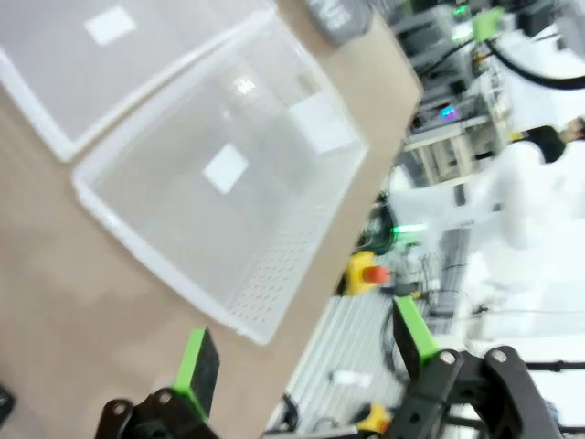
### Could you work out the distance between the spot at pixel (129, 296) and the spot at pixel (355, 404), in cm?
around 61.1 cm

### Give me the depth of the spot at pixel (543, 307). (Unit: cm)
around 68.0 cm

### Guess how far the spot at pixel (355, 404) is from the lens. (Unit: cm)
around 68.0 cm

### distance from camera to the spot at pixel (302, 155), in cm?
around 44.7 cm

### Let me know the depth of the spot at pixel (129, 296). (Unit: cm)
around 27.3 cm

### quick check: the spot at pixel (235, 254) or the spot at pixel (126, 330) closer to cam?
the spot at pixel (126, 330)

